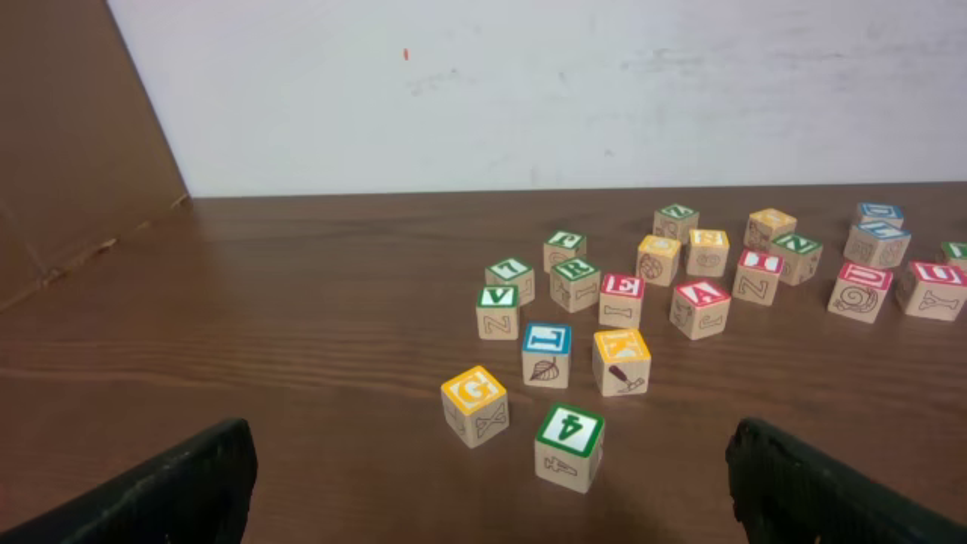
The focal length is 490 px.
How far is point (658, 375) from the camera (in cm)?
33.0
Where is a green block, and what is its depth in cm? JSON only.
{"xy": [571, 425], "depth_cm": 26.3}
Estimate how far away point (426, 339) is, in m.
0.381
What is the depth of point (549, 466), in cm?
26.2
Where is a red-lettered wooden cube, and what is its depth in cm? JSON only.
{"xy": [623, 287], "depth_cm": 36.7}
